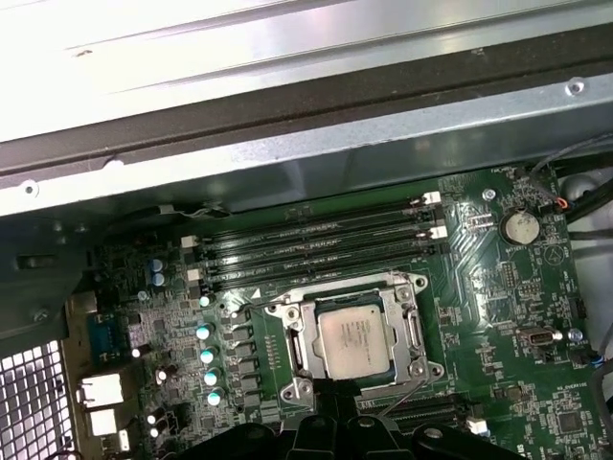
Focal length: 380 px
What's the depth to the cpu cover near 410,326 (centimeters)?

The cpu cover near 410,326 sits about 23.0 centimeters away.

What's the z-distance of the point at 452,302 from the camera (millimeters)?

Roughly 236 millimeters from the viewpoint.

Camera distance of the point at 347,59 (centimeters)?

Roughly 26.6 centimeters from the viewpoint.

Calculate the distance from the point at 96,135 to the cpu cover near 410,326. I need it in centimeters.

Roughly 19.6 centimeters in a straight line.

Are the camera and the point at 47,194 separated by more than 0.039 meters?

yes

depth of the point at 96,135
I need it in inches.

3.7 inches, roughly.

